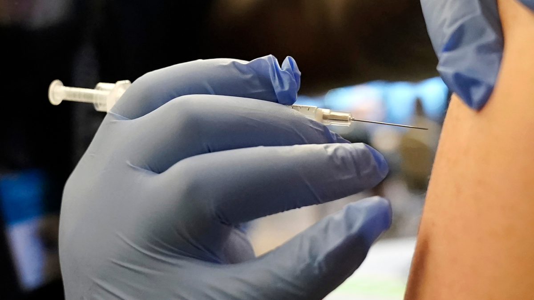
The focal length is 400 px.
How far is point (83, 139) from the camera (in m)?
0.198
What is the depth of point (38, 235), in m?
0.190
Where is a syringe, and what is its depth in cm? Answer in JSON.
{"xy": [115, 93], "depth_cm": 14.1}
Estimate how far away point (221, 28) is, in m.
0.204
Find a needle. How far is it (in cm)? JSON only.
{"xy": [387, 124], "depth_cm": 11.3}
